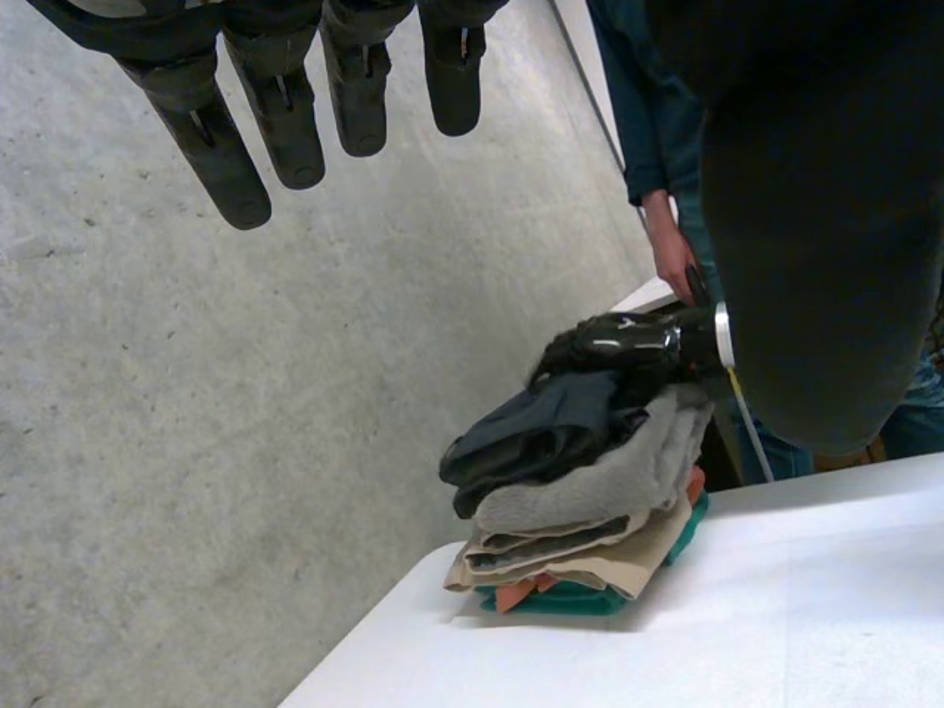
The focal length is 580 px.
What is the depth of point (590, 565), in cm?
50.2
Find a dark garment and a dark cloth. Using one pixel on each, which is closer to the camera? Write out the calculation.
Dark garment: at (657, 111), depth ~ 108.2 cm
Dark cloth: at (555, 428), depth ~ 51.8 cm
Compare the depths: 51.8 < 108.2
Answer: dark cloth
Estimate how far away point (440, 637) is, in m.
0.643
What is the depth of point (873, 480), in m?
0.567
